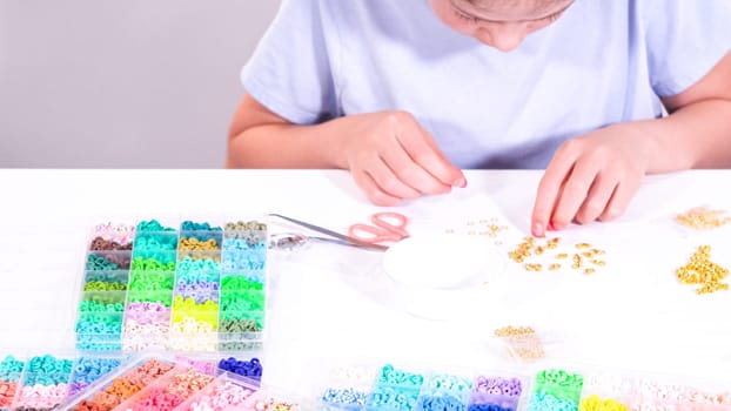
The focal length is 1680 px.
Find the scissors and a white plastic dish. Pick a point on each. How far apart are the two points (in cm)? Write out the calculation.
Scissors: at (381, 228), depth ≈ 136.3 cm
White plastic dish: at (442, 274), depth ≈ 128.0 cm
Gap across the image ≈ 5.7 cm
Depth gap = 136.3 - 128.0 = 8.3 cm
Total distance = √(gap across the image² + depth gap²) = √(5.7² + 8.3²) = 10.1 cm
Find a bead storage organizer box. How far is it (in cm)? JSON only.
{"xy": [174, 288], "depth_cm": 125.0}
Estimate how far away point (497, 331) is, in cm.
122.9
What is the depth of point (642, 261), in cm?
131.1
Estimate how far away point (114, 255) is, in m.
1.29
